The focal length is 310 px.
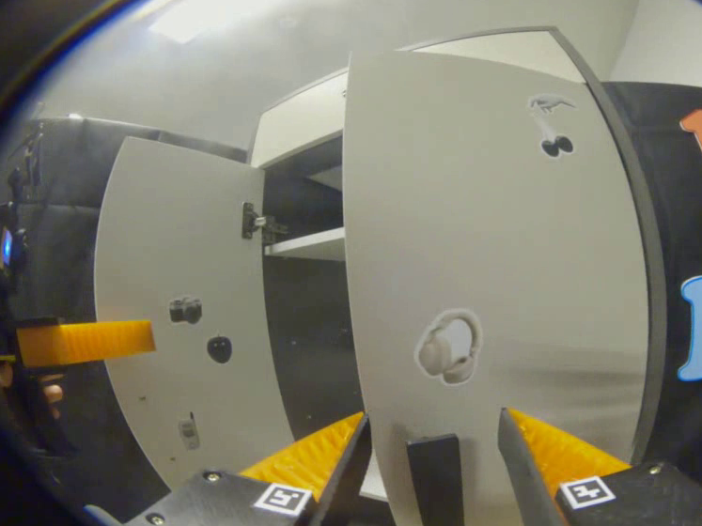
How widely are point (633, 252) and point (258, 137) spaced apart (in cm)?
60.3

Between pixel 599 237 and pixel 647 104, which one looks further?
pixel 647 104

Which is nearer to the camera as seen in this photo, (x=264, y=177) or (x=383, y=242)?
(x=383, y=242)

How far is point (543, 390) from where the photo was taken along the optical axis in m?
0.161

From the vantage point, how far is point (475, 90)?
7.53 inches

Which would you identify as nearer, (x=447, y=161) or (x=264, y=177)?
(x=447, y=161)

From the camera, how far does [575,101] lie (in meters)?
0.188

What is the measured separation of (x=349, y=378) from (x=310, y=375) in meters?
0.127

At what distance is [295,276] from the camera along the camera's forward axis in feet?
1.774

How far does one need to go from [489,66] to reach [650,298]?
27.6 centimetres

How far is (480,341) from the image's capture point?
170mm

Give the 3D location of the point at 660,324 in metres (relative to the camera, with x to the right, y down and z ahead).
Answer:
(0.251, 0.052, 0.144)

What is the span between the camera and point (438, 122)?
188 millimetres

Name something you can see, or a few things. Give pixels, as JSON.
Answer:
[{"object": "blocky handle", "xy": [435, 488]}]

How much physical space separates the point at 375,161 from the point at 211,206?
1.031ft

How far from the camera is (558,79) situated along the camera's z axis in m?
0.193

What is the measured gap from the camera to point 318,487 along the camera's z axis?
77mm

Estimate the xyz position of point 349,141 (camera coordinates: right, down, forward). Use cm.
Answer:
(-0.6, -9.1, 18.6)
